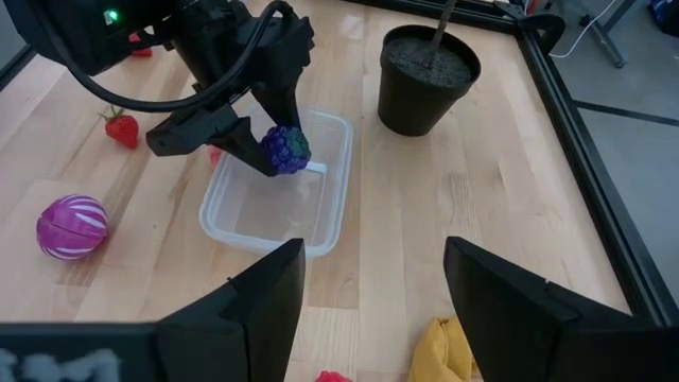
Question: To push the red strawberry at (121,123) toward the gripper, which side of it should your hand go on, left or right, as seen from the camera?
A: left
B: right
Answer: A

Question: Which sideways error, left or right from the camera's view, does the striped magenta fruit at (71,227) have when the gripper is the reference?
A: left
B: right
Answer: A

